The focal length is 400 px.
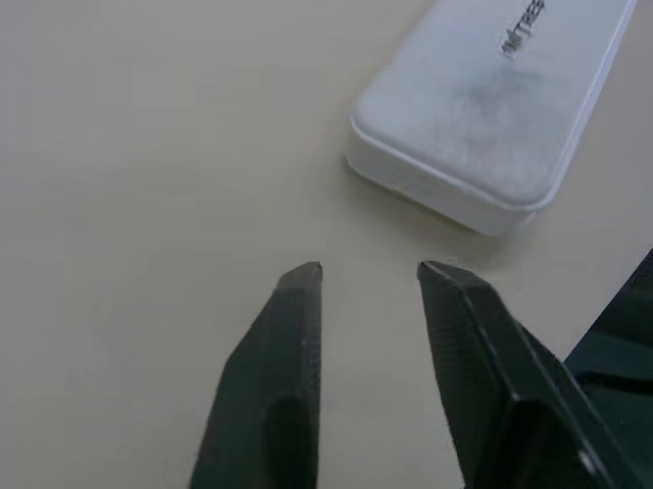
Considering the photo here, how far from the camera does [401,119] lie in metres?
0.16

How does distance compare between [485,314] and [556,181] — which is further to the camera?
[556,181]

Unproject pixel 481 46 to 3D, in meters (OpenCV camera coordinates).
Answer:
(0.069, -0.090, 0.179)

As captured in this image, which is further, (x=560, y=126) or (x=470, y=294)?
(x=560, y=126)

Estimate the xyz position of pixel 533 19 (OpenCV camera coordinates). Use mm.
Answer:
(96, -106, 185)

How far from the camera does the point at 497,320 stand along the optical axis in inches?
2.64

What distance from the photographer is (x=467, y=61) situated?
17.5 cm

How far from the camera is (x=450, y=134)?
0.526 ft

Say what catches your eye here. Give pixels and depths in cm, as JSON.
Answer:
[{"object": "box", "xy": [499, 101], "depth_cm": 16.7}]

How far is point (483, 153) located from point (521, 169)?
16mm

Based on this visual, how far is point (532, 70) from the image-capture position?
17.4cm

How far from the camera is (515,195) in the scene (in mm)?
151

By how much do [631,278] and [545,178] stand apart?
0.07 meters

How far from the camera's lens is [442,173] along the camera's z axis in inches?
6.20

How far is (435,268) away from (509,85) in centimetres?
12.0

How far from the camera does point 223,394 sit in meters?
0.07

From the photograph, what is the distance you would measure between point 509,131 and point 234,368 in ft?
0.48
